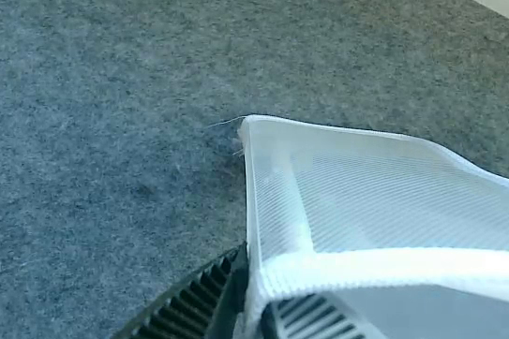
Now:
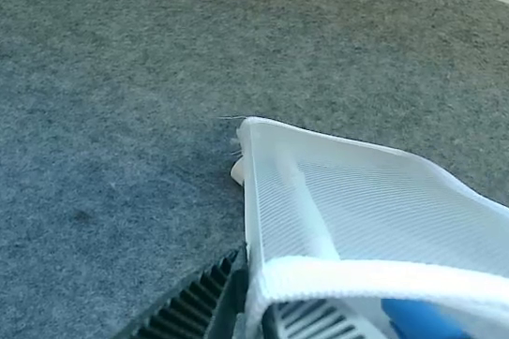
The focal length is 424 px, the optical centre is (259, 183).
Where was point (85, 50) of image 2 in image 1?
[172, 30]
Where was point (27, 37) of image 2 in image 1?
[119, 7]
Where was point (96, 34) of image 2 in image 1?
[184, 16]
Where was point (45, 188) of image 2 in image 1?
[113, 156]
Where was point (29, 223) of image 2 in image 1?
[92, 186]
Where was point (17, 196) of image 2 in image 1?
[85, 158]
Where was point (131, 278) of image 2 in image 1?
[180, 261]
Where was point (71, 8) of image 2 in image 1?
out of view
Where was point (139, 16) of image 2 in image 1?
[228, 7]
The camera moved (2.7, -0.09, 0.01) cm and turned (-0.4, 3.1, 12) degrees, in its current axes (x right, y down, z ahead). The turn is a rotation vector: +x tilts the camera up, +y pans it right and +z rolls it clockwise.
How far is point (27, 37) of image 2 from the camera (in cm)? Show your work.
In image 1: (119, 7)
Lens distortion: small
Corrected for the turn = (119, 7) rotated by (0.4, -3.1, -12) degrees = (58, 36)
Parallax in x = 58 - 27 = 31 px
Pixels from centre = 58 - 259 = -201 px
Depth = (focal length · move right - pixels from centre · move ahead) / parallax = (424 · 2.7 - (-201) · 0.01) / 31 = (1144.8 - (-2.01)) / 31 = 1146.81 / 31 = 37.0 cm
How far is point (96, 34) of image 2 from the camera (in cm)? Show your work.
In image 1: (184, 16)
Lens distortion: small
Corrected for the turn = (184, 16) rotated by (0.4, -3.1, -12) degrees = (126, 32)
Parallax in x = 126 - 96 = 30 px
Pixels from centre = 126 - 259 = -133 px
Depth = (focal length · move right - pixels from centre · move ahead) / parallax = (424 · 2.7 - (-133) · 0.01) / 30 = (1144.8 - (-1.33)) / 30 = 1146.13 / 30 = 38.2 cm
